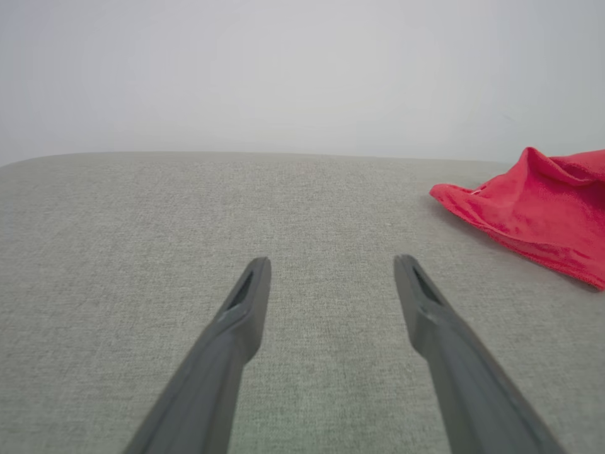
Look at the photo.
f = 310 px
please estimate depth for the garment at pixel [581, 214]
Around 22 centimeters.
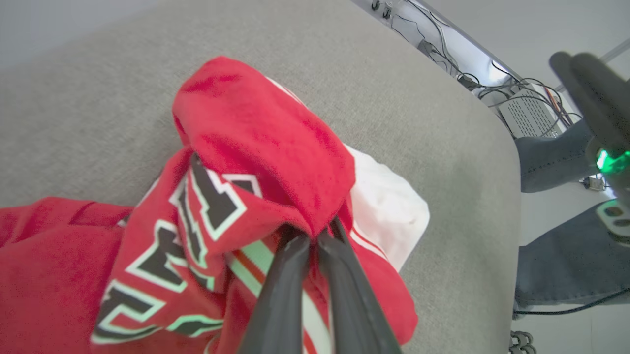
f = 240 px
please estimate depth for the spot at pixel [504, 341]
Around 22 centimeters.
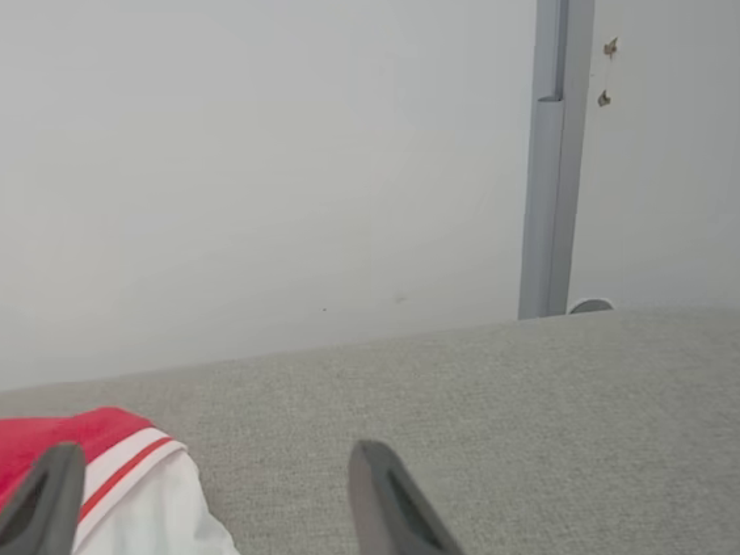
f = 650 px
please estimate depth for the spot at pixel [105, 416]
Around 24 centimeters.
